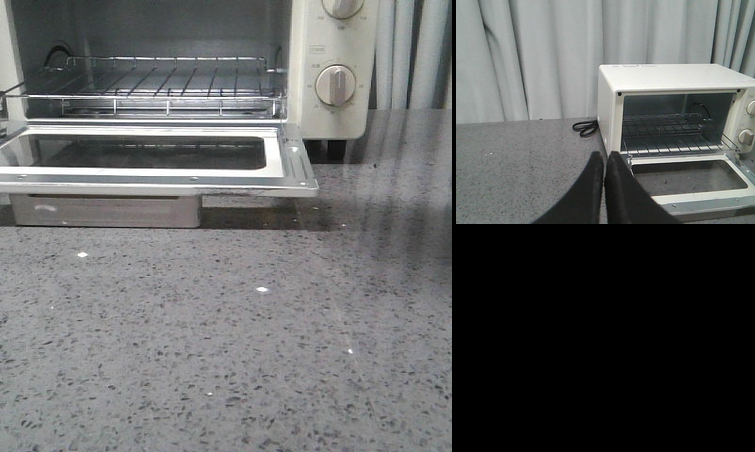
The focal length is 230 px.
the spot at pixel column 675, row 88 / the oven seen at column 671, row 77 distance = 7.5 cm
the spot at pixel column 694, row 103 / the spot at pixel column 634, row 51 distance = 24.5 cm
the spot at pixel column 641, row 7 / the spot at pixel column 530, row 208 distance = 59.9 cm
